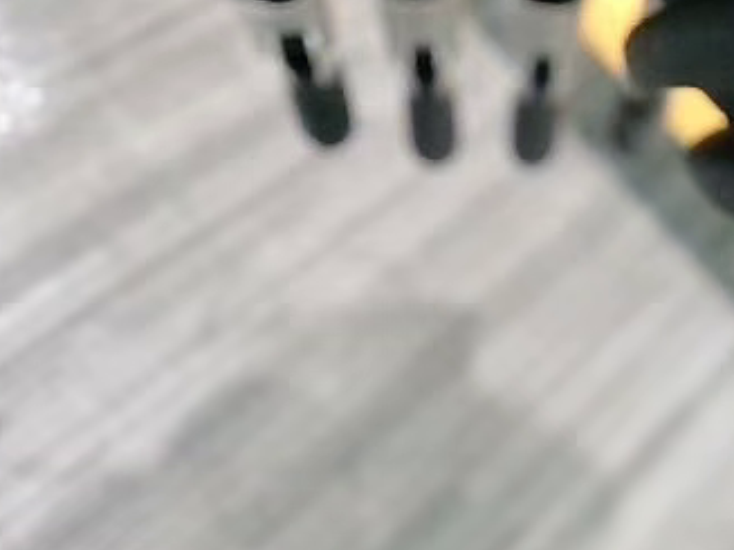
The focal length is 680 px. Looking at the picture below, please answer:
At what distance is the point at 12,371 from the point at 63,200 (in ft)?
0.459

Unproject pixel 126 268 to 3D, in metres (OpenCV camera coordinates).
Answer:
(-0.187, -0.005, 0.568)

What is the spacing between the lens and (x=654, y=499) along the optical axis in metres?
0.525

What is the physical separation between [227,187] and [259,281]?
0.088 m

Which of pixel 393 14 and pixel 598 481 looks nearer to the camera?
pixel 393 14

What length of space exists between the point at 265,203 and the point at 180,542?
271 millimetres

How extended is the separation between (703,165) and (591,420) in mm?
512

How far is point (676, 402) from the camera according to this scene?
0.550m

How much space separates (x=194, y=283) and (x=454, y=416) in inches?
9.25

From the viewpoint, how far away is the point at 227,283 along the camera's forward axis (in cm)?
56.7

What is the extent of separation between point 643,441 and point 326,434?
26.1 centimetres

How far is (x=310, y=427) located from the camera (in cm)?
53.3

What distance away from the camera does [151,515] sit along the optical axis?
0.510m

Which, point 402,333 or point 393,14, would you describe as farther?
point 402,333

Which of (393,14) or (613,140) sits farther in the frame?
(613,140)

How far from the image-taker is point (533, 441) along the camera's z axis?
1.757 ft

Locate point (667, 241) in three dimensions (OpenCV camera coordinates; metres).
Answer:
(0.280, -0.031, 0.598)

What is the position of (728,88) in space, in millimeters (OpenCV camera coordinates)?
(35, -18, 62)

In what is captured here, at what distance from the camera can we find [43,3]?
0.644 m

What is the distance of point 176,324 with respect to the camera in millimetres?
554

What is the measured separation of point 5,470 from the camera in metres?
0.515
